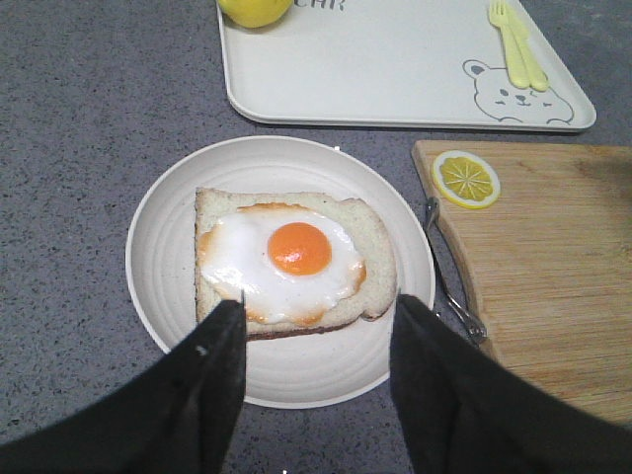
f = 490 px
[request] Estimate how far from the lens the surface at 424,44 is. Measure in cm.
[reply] around 54.2 centimeters
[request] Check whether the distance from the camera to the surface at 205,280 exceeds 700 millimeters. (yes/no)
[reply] no
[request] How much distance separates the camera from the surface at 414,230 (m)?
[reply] around 0.348 meters
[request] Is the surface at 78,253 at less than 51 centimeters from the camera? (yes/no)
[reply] yes
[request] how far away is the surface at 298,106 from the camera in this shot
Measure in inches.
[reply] around 17.0 inches
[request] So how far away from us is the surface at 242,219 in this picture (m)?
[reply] around 0.319 meters
